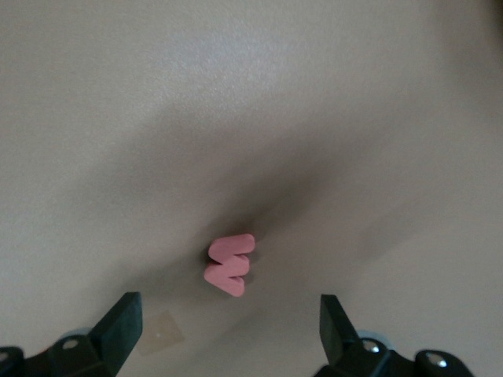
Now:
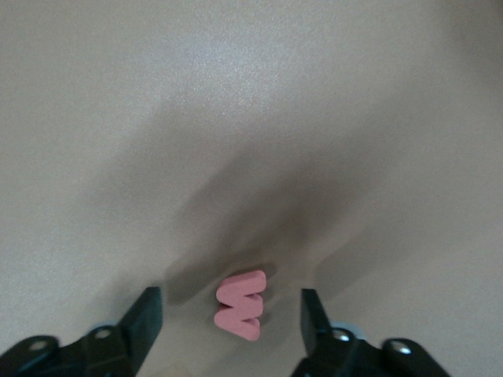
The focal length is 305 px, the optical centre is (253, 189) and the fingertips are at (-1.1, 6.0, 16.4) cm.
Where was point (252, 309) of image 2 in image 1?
[239, 267]
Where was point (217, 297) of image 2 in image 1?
[209, 254]
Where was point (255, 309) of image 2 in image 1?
[242, 268]
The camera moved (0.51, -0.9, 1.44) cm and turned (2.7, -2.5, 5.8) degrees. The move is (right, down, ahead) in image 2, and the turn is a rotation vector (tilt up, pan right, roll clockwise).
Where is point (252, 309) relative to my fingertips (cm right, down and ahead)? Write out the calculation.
In image 1: (239, 267)
Lens distortion: small
Corrected for the turn = (239, 267) rotated by (-2.7, 2.5, -5.8) degrees = (261, 283)
Shift in y = 283 − 309 = -26 px
Pixels from centre = 283 − 189 = 94 px
Depth = (focal length × move down − pixels from centre × move ahead) / shift = (305 × (-0.9) − 94 × 1.44) / (-26) = (-274.5 − 135.36) / (-26) = -409.86 / (-26) = 15.8 cm
Right of the camera = (x − centre x) × depth / focal length = (252 − 253) × 15.8 / 305 = -0.1 cm
Down from the camera = (y − centre y) × depth / focal length = (309 − 189) × 15.8 / 305 = 6.2 cm
Offset = (right, down, depth) − fingertips = (-0.1, 6.2, 15.8) − (-1.1, 6.0, 16.4) = (1.0, 0.2, -0.6) cm
If I closed now, would that point be between the fingertips? yes
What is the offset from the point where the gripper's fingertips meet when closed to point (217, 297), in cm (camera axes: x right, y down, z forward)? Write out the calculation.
In image 1: (209, 254)
Lens distortion: small
Corrected for the turn = (209, 254) rotated by (-2.7, 2.5, -5.8) degrees = (230, 272)
Shift in y = 272 − 297 = -25 px
Pixels from centre = 272 − 189 = 83 px
Depth = (focal length × move down − pixels from centre × move ahead) / shift = (305 × (-0.9) − 83 × 1.44) / (-25) = (-274.5 − 119.52) / (-25) = -394.02 / (-25) = 15.8 cm
Right of the camera = (x − centre x) × depth / focal length = (217 − 253) × 15.8 / 305 = -1.9 cm
Down from the camera = (y − centre y) × depth / focal length = (297 − 189) × 15.8 / 305 = 5.6 cm
Offset = (right, down, depth) − fingertips = (-1.9, 5.6, 15.8) − (-1.1, 6.0, 16.4) = (-0.8, -0.4, -0.6) cm
If I closed now, would that point be between the fingertips? yes
